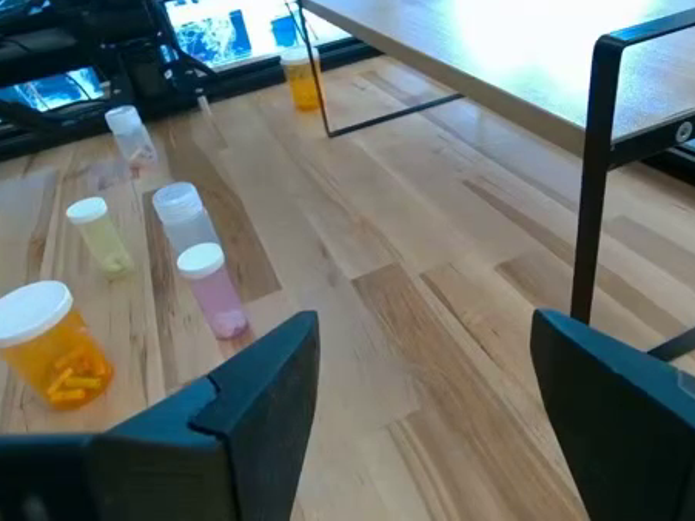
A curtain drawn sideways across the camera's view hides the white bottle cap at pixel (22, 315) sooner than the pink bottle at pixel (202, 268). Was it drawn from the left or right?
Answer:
left
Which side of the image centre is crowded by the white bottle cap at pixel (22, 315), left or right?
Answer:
left
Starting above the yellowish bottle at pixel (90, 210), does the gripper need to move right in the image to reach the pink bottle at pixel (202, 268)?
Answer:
yes
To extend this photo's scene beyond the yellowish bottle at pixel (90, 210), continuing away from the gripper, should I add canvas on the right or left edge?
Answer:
left
